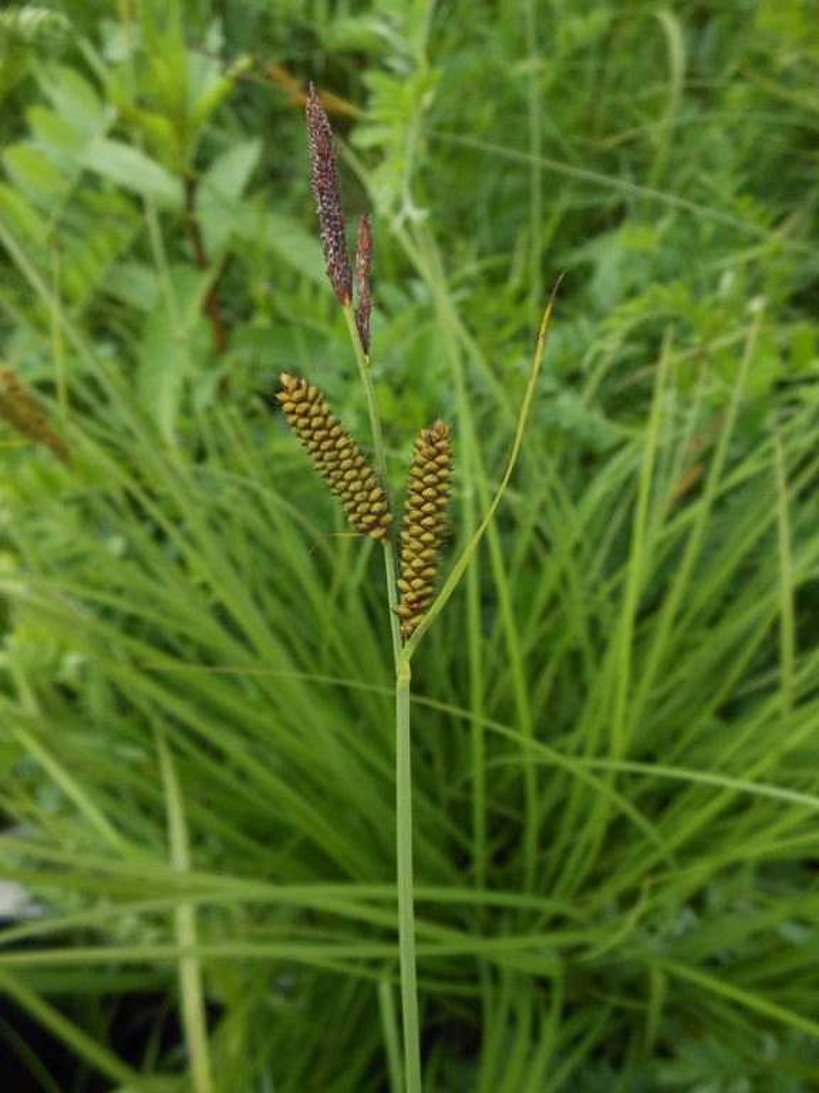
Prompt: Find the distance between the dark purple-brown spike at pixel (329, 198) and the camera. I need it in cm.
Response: 15.0

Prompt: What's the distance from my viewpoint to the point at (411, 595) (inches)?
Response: 6.2

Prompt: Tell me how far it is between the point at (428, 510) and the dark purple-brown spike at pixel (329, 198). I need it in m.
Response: 0.036

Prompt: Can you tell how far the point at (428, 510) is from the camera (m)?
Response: 0.152

